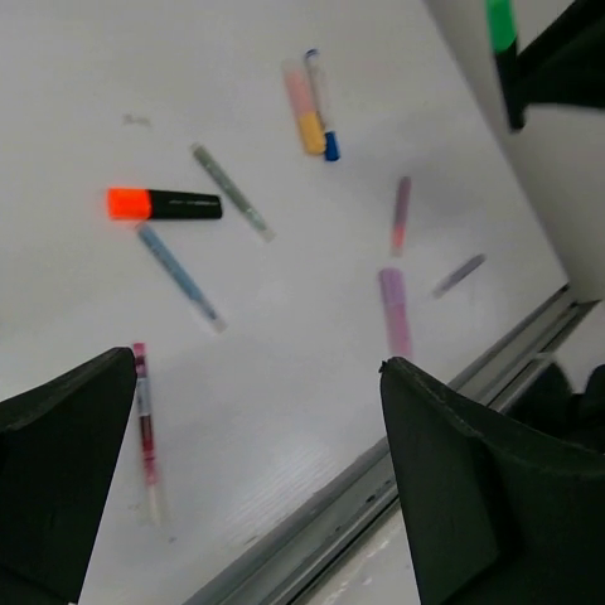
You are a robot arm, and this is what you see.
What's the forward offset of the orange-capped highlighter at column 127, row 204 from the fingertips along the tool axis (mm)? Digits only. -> 252
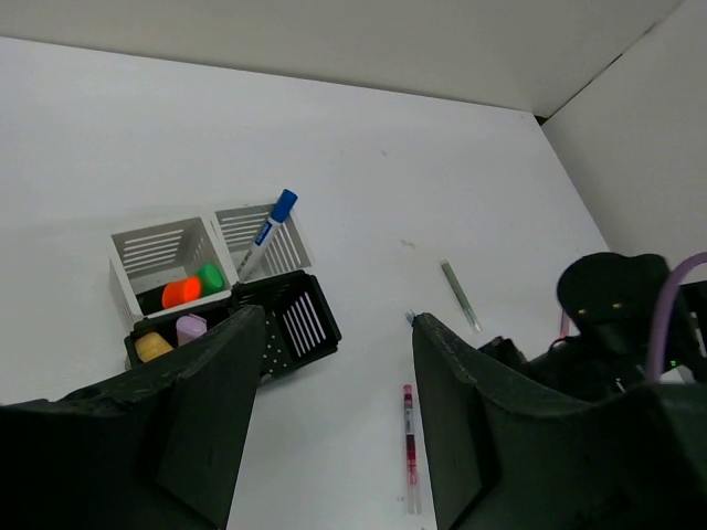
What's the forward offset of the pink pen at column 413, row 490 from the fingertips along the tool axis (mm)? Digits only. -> 34
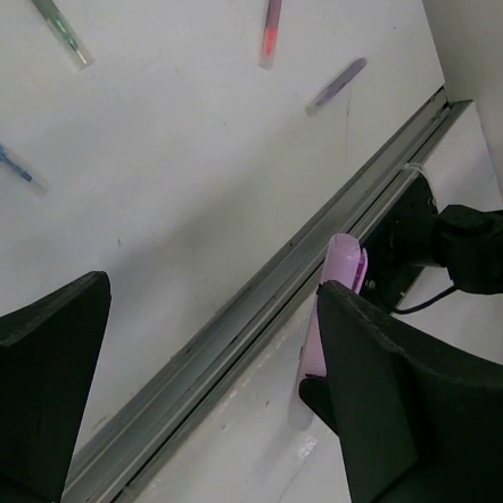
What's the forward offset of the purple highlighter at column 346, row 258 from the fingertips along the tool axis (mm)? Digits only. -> 42
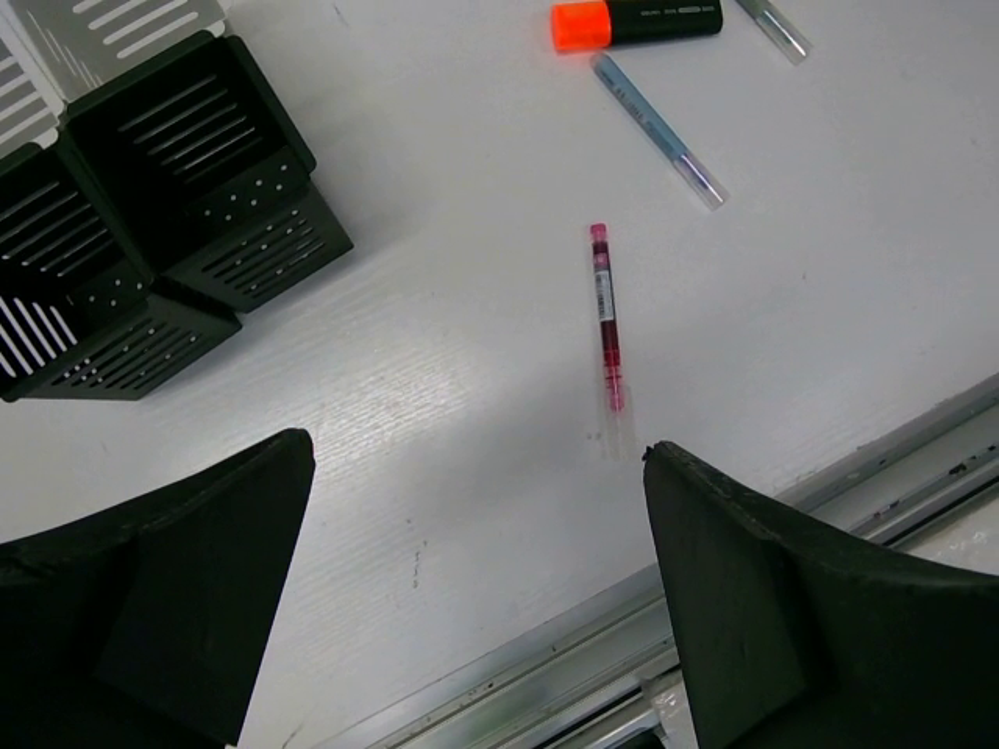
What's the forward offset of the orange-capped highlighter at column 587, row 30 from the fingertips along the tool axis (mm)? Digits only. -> 311
